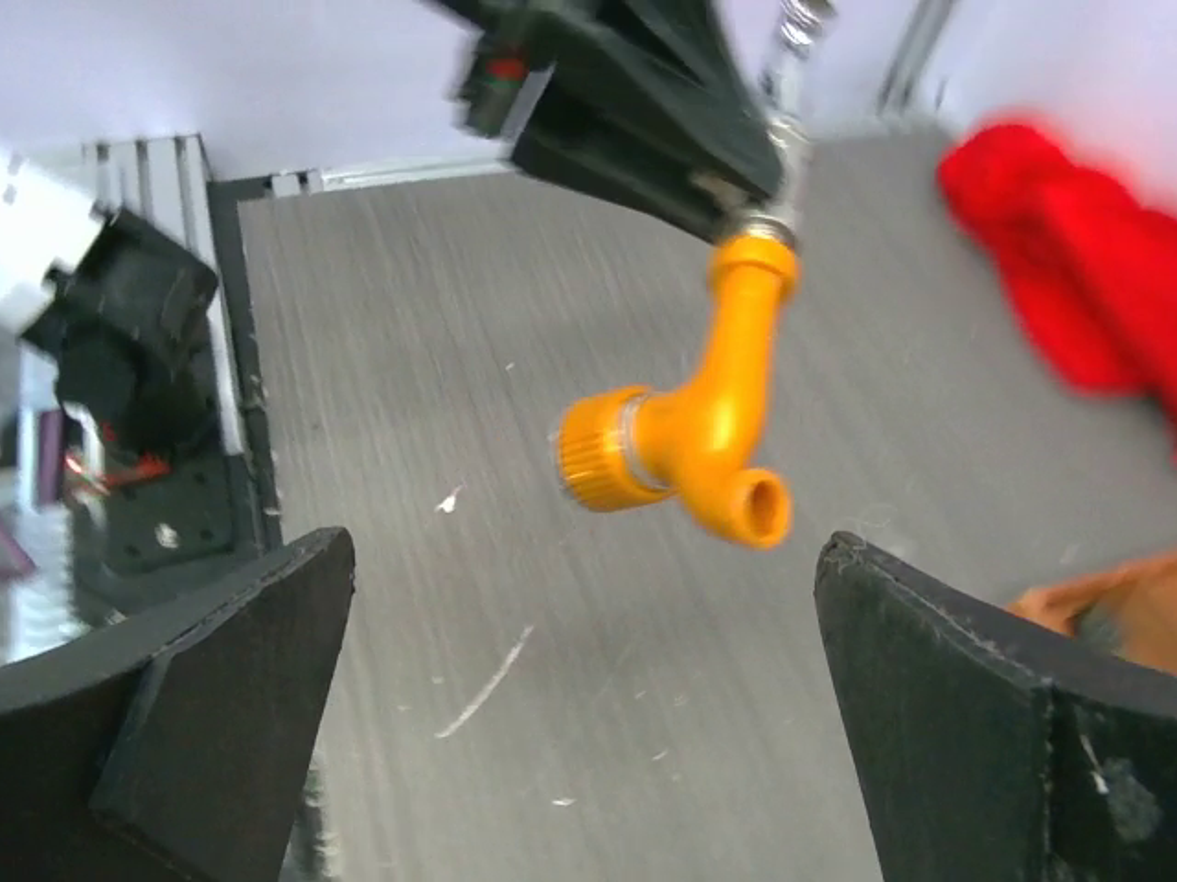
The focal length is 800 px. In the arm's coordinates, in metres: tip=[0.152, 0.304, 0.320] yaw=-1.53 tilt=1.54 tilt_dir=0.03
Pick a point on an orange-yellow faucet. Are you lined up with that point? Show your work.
Orange-yellow faucet: pixel (650, 445)
Where the gripper would land, going straight down: (490, 866)
Error right in the image ≈ 0.029 m
Error up in the image ≈ 0.068 m
Image right, in the arm's axes = (cos(yaw), sin(yaw)) = (cos(-1.53), sin(-1.53)) = (0.041, -0.999)
Image up, in the arm's axes = (-sin(yaw), cos(yaw)) = (0.999, 0.041)
Move = error right * image right + error up * image up = 0.029 * (0.041, -0.999) + 0.068 * (0.999, 0.041) = (0.069, -0.026) m
New position = tip + move = (0.152, 0.304) + (0.069, -0.026) = (0.221, 0.278) m
Distance to move = sqrt(0.069^2 + (-0.026)^2) = 0.074 m
Lined up (within 0.02 m)? 0.074 >= 0.02, so no
